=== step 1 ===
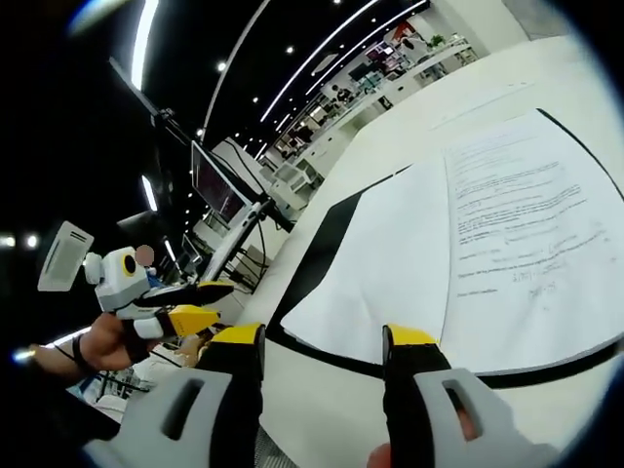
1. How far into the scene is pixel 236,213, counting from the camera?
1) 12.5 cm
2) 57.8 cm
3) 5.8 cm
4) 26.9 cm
2
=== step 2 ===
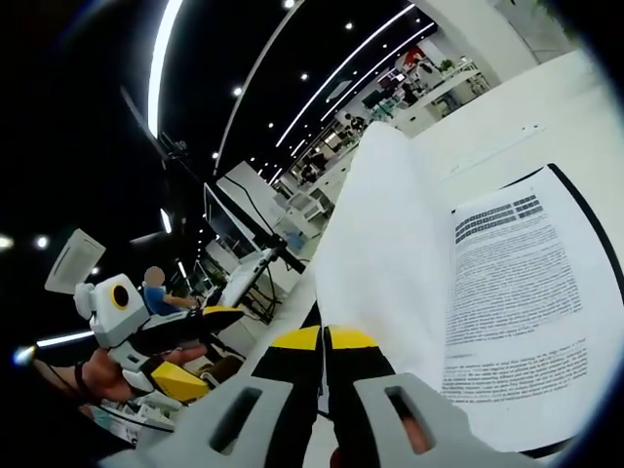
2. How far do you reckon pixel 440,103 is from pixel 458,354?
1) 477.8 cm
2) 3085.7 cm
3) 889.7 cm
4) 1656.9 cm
1
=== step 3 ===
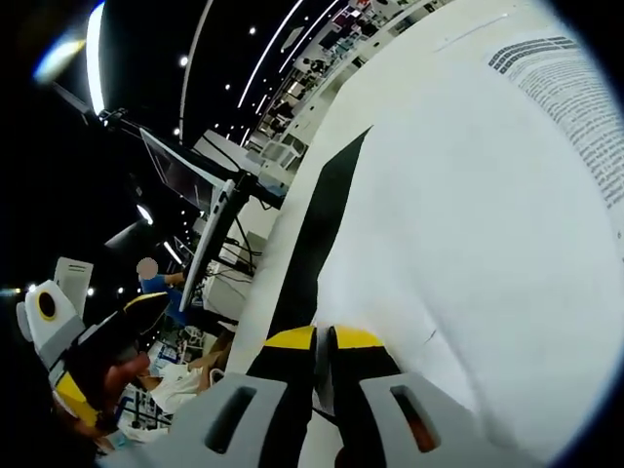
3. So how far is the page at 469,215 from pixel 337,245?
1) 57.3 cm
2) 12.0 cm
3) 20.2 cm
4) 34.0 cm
2
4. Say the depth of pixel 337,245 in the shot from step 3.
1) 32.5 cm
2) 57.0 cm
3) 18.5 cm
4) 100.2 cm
3
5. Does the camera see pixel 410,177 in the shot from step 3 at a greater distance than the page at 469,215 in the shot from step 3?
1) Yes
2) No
1
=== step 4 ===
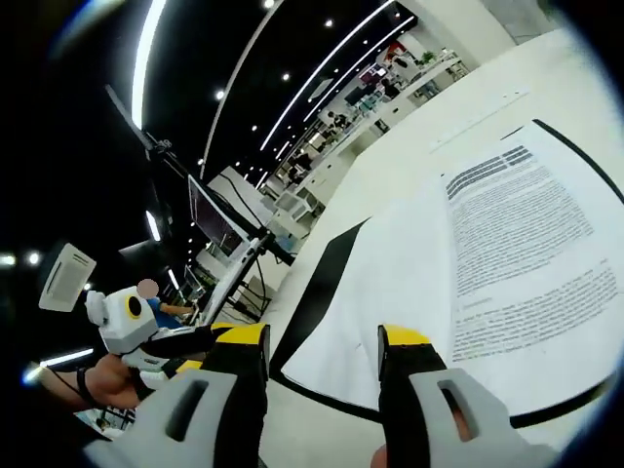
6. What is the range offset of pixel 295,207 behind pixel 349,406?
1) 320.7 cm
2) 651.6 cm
1
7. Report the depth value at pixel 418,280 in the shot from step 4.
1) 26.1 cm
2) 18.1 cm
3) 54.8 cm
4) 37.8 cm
2
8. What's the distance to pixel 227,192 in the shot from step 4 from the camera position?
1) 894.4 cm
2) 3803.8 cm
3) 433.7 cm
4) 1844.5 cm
3
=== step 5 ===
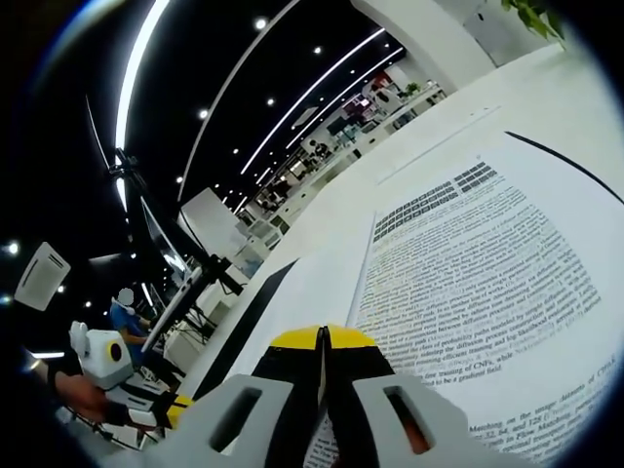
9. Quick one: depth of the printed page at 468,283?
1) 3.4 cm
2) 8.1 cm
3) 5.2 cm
2
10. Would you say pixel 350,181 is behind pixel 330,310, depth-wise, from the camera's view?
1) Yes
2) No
1
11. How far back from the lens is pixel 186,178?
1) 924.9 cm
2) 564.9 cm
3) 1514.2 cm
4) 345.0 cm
4
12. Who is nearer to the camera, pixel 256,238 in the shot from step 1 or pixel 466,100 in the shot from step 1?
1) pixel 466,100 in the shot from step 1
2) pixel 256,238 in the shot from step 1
1
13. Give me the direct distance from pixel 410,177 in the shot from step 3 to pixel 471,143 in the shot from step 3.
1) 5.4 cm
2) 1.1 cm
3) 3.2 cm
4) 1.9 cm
1
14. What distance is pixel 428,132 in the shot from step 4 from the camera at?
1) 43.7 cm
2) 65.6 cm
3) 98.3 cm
1
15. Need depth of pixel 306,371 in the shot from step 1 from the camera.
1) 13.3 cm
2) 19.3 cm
2
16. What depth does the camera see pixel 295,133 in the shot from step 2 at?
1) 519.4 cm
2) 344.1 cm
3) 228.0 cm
1
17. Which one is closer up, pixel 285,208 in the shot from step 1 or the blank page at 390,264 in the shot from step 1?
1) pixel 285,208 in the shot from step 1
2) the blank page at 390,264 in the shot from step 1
2
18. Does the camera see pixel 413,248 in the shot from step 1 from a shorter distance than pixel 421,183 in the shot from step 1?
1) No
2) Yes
2
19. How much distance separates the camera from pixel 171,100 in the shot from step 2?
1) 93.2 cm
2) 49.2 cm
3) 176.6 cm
3
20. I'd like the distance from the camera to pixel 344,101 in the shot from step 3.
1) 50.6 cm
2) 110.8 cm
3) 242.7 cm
1
